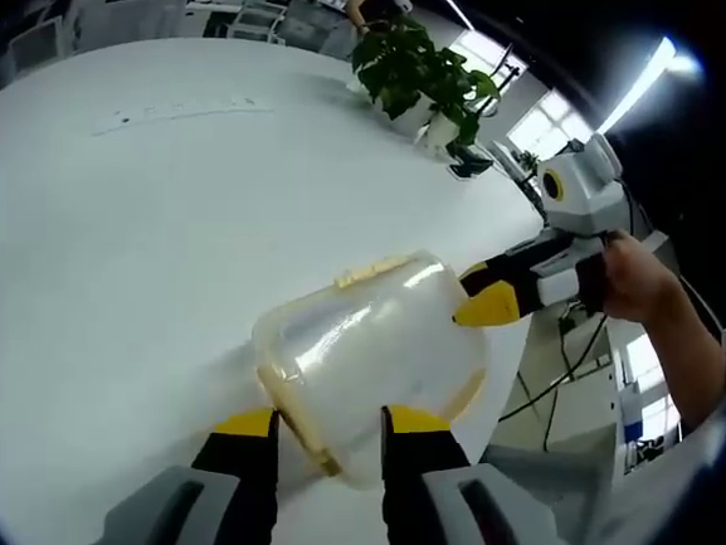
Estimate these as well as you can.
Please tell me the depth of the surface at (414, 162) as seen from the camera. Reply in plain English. It's 51.9 centimeters away.
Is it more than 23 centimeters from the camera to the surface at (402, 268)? No.
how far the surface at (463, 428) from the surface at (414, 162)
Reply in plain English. Around 48.4 centimeters, point to point.
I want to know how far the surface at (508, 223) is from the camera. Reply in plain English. Estimated at 69.9 centimeters.
